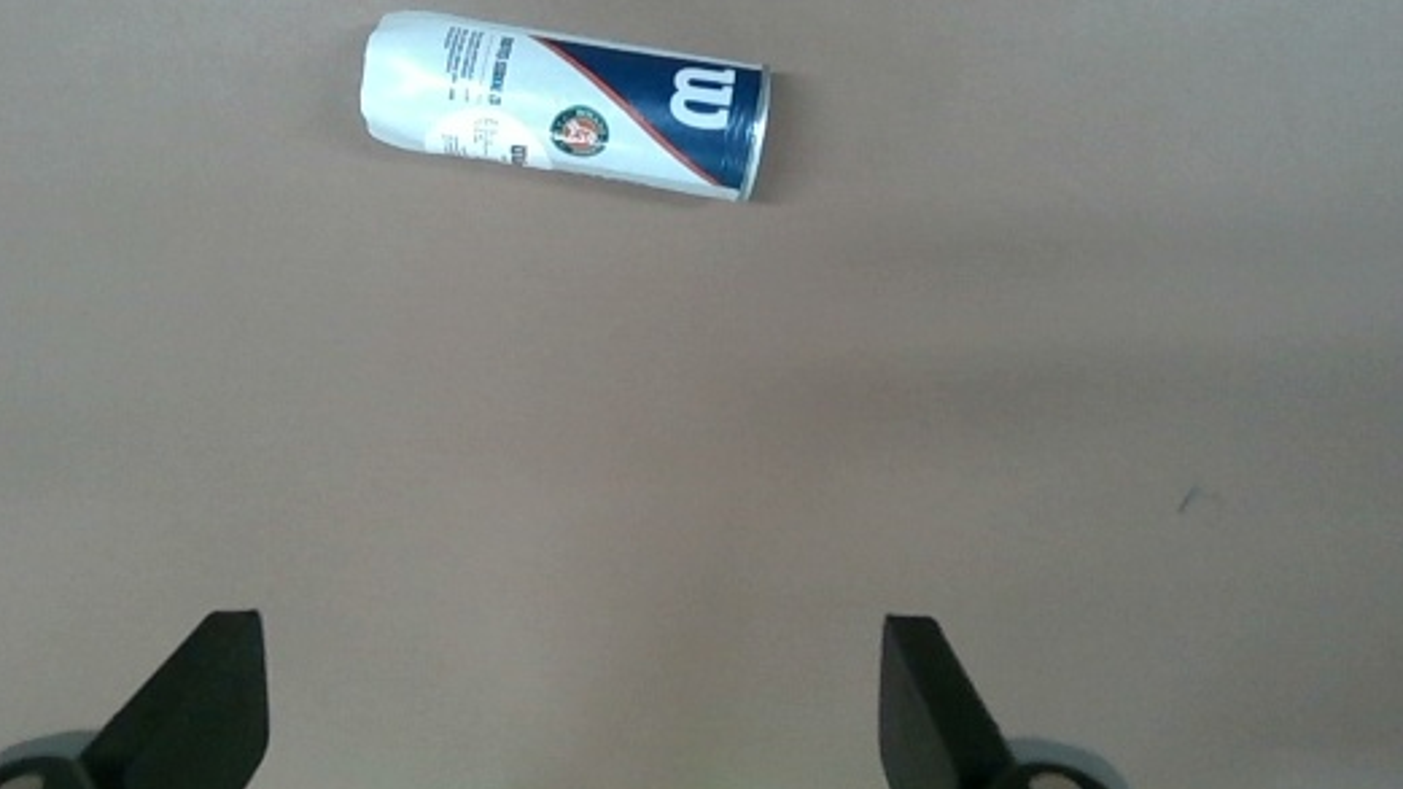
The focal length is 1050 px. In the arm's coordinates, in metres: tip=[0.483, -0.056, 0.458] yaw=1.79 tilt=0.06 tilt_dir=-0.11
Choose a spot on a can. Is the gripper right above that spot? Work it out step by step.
Can: at (453, 84)
Where the gripper would land: (636, 277)
Offset right in the picture ≈ -0.089 m
Offset up in the picture ≈ 0.112 m
Picture right, in the arm's axes = (cos(yaw), sin(yaw)) = (cos(1.79), sin(1.79)) = (-0.217, 0.976)
Picture up, in the arm's axes = (-sin(yaw), cos(yaw)) = (-0.976, -0.217)
Move = offset right × picture right + offset up × picture up = -0.089 × (-0.217, 0.976) + 0.112 × (-0.976, -0.217) = (-0.090, -0.111) m
Target = tip + move = (0.483, -0.056) + (-0.090, -0.111) = (0.393, -0.167) m
Distance to move = √((-0.090)² + (-0.111)²) = 0.143 m
Lined up (within 0.02 m)? 0.143 ≥ 0.02, so no
